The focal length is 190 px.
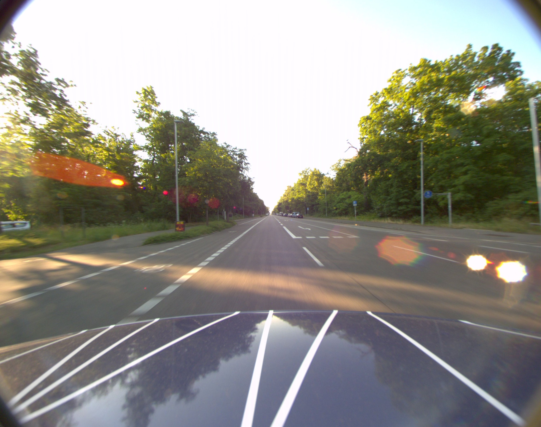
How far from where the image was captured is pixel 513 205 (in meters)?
14.1

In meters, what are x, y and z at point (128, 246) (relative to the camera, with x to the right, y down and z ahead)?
(-8.73, 1.86, 11.58)

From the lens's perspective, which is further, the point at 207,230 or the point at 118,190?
the point at 118,190

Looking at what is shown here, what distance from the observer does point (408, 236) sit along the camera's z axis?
1305cm

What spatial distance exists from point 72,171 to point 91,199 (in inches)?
225

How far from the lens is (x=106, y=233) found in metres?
14.0

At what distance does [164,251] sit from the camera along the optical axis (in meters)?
9.61

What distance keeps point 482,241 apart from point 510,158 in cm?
977

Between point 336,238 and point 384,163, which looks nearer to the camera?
point 336,238

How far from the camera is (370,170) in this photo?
24.4 meters

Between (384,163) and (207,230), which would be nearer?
(207,230)

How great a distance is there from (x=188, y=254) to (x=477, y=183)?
22.3 meters

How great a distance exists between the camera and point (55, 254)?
984 cm

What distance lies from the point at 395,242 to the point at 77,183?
31.7m

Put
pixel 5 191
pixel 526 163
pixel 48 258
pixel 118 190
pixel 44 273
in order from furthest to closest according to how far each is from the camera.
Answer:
1. pixel 118 190
2. pixel 526 163
3. pixel 5 191
4. pixel 48 258
5. pixel 44 273

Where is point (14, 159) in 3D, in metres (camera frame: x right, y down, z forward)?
(-18.99, -4.13, 14.02)

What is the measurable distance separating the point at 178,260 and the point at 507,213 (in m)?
22.2

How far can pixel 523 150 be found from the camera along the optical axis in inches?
605

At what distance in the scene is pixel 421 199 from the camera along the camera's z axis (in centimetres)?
2095

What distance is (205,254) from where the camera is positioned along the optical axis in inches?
330

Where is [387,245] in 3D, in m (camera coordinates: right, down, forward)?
(5.80, 1.48, 9.49)

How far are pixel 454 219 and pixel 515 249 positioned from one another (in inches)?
504

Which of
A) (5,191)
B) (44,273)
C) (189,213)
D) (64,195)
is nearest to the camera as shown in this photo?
(44,273)
